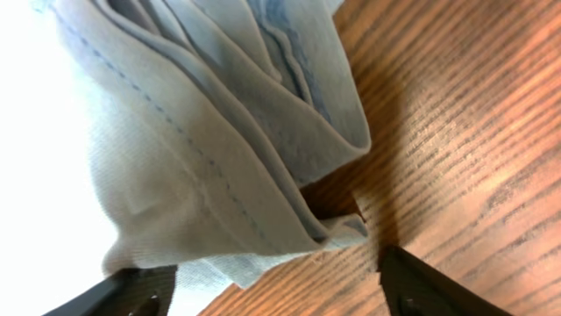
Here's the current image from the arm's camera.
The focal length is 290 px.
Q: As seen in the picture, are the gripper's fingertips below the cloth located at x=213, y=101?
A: yes
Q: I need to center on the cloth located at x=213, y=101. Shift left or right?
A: left
